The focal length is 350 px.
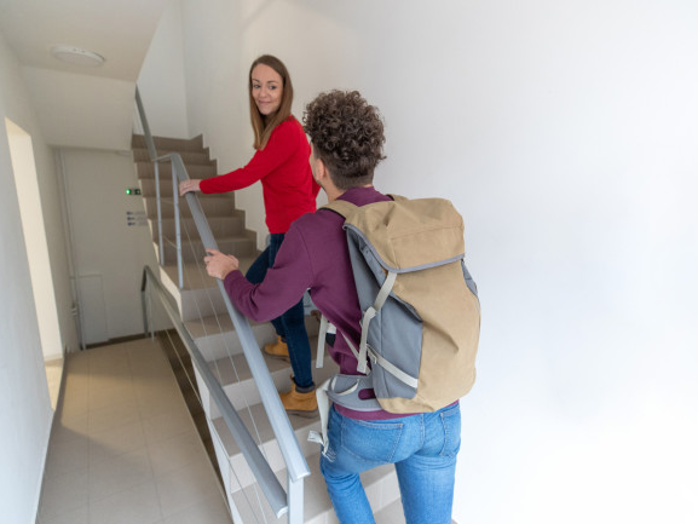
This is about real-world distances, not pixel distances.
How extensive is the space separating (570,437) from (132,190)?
19.6 ft

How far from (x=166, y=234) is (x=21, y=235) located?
90 centimetres

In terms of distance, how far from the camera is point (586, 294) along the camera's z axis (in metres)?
1.13

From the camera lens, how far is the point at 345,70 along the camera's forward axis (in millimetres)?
2002

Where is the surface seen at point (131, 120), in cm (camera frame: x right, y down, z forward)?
(-234, -152, 375)

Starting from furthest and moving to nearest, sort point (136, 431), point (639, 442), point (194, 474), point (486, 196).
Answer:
point (136, 431), point (194, 474), point (486, 196), point (639, 442)

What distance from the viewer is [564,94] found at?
3.69 feet

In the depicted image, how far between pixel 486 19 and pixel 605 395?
4.41 feet

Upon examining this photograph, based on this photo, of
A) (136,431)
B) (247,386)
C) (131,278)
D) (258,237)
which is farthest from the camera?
(131,278)

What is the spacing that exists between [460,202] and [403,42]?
81 centimetres

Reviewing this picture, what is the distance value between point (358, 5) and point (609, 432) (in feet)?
7.06

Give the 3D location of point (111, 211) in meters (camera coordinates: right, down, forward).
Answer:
(-3.54, -0.76, 5.20)

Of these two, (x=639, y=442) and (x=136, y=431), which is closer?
(x=639, y=442)

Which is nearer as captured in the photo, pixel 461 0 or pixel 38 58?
pixel 461 0

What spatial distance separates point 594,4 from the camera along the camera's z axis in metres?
1.04

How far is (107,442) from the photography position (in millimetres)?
2430

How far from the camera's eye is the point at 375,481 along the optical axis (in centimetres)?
157

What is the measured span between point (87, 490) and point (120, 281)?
4093 mm

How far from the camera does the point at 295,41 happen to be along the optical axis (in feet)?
7.96

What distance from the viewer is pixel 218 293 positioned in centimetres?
214

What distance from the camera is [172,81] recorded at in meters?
4.91

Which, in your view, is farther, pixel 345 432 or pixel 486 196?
pixel 486 196

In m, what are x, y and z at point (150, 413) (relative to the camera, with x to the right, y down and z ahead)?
(-1.57, 1.20, 2.76)
